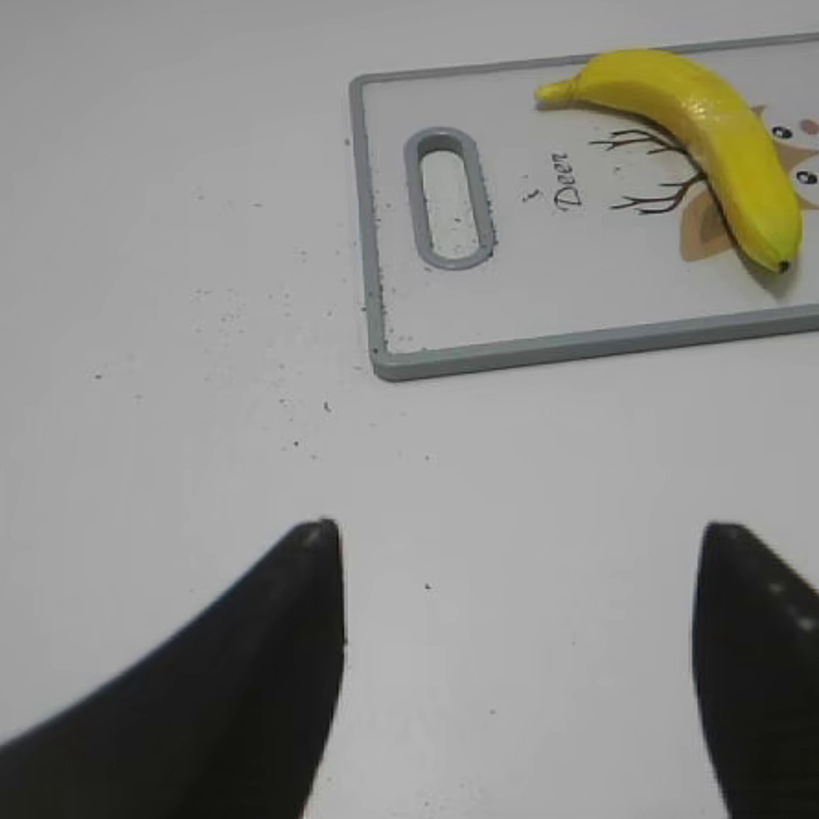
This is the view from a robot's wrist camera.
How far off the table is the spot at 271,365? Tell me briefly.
Its height is 0.000 metres.
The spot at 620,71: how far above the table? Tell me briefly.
Its height is 0.031 metres.
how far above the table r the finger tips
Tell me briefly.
I'd estimate 0.213 metres.
